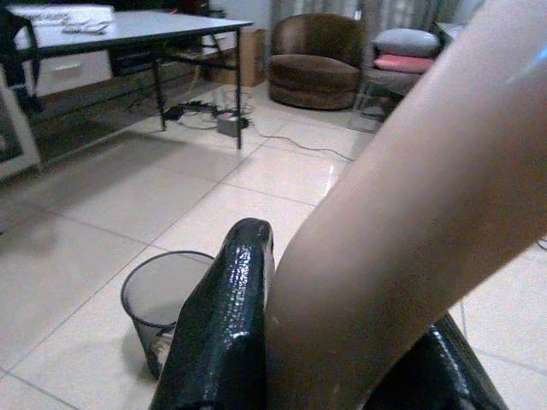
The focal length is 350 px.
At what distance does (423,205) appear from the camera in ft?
0.209

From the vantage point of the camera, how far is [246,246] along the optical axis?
0.073m

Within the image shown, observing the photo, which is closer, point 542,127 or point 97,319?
point 542,127

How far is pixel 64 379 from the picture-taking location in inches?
31.18

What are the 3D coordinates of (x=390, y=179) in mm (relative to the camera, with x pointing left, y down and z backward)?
(-23, -4, -68)

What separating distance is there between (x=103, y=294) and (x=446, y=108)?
109.4 cm

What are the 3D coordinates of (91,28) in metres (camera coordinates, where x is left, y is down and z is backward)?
(0.565, -0.540, -1.075)

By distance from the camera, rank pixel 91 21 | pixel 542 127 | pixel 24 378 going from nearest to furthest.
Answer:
pixel 542 127, pixel 24 378, pixel 91 21

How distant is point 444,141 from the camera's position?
6.2 centimetres

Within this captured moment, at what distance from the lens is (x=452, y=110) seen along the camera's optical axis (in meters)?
0.062

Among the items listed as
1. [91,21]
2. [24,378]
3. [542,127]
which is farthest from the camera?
[91,21]

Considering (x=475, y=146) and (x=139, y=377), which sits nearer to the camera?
(x=475, y=146)

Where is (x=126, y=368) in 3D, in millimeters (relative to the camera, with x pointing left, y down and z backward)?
(345, 397, -816)

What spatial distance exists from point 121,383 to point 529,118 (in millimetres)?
937

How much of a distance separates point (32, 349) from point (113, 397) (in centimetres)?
26.1

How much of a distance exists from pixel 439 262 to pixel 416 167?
18 mm

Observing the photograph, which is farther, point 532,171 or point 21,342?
point 21,342

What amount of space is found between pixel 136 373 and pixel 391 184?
0.913 m

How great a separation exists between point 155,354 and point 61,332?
32.2 centimetres

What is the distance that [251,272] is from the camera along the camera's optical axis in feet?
0.221

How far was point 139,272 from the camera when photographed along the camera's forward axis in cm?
75.9

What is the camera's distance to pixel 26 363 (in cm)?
82.0

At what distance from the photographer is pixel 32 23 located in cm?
80.3
